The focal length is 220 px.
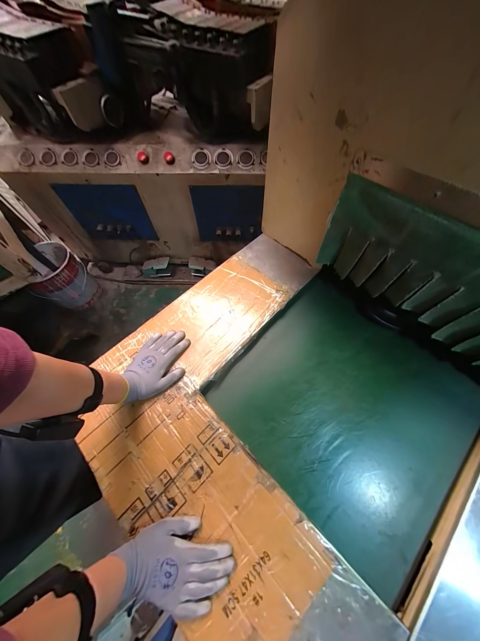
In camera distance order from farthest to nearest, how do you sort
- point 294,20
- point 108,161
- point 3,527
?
point 108,161 > point 3,527 > point 294,20

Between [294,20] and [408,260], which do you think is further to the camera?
[408,260]

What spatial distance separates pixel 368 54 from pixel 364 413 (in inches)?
24.05

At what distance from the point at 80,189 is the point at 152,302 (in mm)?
699

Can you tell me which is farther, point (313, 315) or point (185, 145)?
point (185, 145)

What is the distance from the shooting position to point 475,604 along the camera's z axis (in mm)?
347

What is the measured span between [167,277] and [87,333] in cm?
60.9

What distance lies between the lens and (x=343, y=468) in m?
0.453

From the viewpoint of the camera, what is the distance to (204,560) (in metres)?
0.347

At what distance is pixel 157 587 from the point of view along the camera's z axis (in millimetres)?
328

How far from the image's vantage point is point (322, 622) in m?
0.332

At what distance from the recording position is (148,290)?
1.497 metres

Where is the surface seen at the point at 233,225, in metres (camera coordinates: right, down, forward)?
(-0.038, -0.527, 1.199)

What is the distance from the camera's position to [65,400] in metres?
0.281

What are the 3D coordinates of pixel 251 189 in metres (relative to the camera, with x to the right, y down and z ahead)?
(0.053, -0.614, 1.018)

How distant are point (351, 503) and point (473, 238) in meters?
0.518

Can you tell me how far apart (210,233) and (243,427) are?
1.100 meters

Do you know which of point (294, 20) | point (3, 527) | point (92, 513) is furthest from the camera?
point (92, 513)

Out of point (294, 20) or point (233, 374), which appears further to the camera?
point (233, 374)

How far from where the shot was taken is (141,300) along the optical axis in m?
1.488

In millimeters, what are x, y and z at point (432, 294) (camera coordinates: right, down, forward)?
(399, -54, 450)

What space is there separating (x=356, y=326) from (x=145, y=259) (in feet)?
4.767

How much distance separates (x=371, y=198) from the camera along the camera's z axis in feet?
1.376
